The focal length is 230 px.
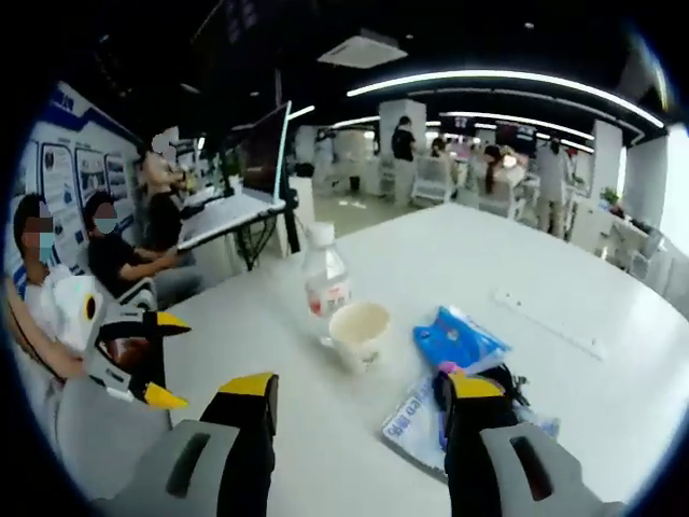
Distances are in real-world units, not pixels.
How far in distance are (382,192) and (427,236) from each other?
3256 mm

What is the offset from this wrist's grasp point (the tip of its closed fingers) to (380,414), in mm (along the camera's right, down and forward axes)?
(18, 114, 99)

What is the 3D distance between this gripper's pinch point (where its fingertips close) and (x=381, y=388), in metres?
0.164

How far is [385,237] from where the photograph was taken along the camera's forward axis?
66.5 centimetres

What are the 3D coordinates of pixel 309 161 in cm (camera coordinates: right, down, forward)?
(-103.1, -240.9, 461.9)

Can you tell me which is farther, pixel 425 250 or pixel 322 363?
pixel 425 250

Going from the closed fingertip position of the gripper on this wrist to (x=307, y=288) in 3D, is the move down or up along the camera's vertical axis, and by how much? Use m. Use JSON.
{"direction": "up", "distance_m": 0.031}

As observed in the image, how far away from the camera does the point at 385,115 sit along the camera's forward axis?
14.349 feet

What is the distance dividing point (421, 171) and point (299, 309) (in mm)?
2645

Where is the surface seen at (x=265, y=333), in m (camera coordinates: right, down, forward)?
(-0.151, 0.107, 0.349)

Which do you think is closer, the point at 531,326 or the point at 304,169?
the point at 531,326

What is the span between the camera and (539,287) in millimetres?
405

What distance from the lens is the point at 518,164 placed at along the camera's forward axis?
1618 mm

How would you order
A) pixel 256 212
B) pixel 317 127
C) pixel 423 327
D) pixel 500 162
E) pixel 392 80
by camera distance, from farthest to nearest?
pixel 317 127 > pixel 392 80 > pixel 500 162 > pixel 256 212 > pixel 423 327

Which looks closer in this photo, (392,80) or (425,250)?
(425,250)

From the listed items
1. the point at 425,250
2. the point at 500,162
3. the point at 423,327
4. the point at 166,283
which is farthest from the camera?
the point at 500,162

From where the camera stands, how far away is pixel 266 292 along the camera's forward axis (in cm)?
45.3

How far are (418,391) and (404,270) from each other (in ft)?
0.998

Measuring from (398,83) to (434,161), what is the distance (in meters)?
2.598

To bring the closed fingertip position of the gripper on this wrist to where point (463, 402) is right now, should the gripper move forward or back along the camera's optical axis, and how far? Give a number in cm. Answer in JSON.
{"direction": "back", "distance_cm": 5.1}

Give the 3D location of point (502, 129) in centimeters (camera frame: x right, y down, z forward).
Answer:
(191.3, -182.0, 210.8)

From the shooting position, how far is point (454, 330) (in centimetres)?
28.9

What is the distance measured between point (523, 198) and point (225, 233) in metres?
2.808

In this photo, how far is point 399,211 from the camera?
3387 millimetres

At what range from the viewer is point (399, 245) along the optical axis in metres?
0.615

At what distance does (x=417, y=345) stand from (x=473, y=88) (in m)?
5.556

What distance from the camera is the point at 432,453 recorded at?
16.8 cm
